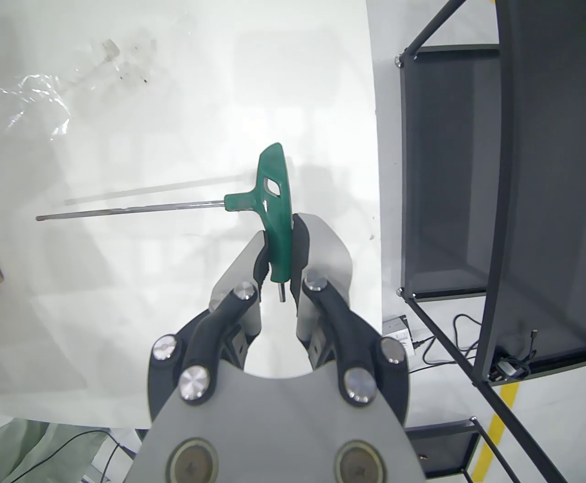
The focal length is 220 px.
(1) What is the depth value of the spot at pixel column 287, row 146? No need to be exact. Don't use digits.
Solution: fifteen centimetres
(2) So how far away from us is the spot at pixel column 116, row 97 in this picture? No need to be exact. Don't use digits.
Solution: fifteen centimetres
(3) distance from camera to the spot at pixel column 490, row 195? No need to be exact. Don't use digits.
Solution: sixty-nine centimetres
